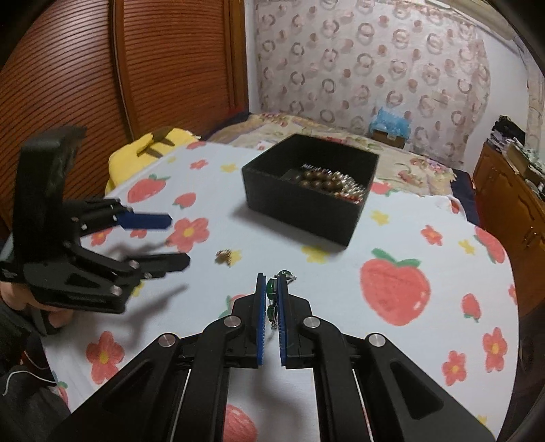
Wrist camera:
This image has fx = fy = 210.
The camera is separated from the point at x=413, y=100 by 128.4 cm.
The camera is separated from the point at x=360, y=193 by 23.6 cm.
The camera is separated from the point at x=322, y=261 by 19.7 cm.
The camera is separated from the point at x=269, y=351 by 14.1 cm.
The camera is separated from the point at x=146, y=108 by 69.5 cm.
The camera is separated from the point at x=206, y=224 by 24.0 cm.
